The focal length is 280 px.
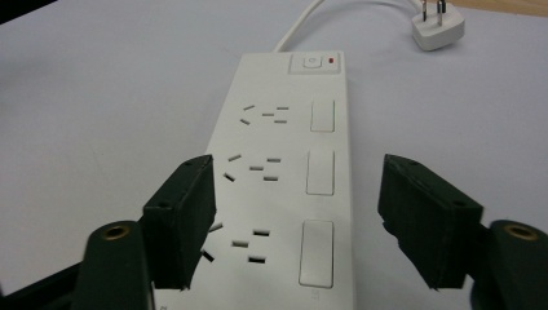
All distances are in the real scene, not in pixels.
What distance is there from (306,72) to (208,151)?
3.68 inches

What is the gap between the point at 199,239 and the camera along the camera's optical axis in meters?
0.082

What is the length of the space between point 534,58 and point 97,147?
35.5 cm

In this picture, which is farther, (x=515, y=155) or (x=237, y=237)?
(x=515, y=155)

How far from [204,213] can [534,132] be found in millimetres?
212

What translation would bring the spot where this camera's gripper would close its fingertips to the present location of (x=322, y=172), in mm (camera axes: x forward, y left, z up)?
(37, -17, -3)

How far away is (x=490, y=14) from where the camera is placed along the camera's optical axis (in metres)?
0.277

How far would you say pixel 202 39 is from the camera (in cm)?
31.2

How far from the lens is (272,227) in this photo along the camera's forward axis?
0.435 feet

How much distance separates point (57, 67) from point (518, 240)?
405 mm

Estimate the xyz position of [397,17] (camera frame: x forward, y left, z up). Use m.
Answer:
(0.293, -0.130, 0.144)

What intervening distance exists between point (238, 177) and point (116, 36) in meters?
0.303

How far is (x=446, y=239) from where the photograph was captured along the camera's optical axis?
0.221 feet

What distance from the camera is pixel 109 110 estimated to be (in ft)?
0.815

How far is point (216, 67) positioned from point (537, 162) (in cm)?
25.2

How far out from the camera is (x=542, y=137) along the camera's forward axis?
176 mm

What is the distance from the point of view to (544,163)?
0.164 meters

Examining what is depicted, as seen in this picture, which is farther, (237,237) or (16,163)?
(16,163)

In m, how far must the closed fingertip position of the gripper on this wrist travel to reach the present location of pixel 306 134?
0.059

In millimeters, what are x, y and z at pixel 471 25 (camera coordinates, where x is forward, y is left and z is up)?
(269, -191, 125)

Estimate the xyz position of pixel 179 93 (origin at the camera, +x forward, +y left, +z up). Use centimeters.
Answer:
(25.2, 8.5, 5.5)

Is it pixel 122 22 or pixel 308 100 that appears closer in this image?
pixel 308 100

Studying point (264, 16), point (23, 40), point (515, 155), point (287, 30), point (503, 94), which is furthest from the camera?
point (23, 40)

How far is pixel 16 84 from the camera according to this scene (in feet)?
0.975

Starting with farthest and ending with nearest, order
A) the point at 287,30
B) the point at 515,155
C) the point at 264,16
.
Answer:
the point at 264,16, the point at 287,30, the point at 515,155

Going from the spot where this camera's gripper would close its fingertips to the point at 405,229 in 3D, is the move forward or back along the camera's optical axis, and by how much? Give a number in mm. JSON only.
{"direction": "back", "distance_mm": 29}

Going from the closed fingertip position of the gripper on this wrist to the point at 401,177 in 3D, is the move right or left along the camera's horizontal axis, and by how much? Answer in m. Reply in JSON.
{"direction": "right", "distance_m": 0.030}
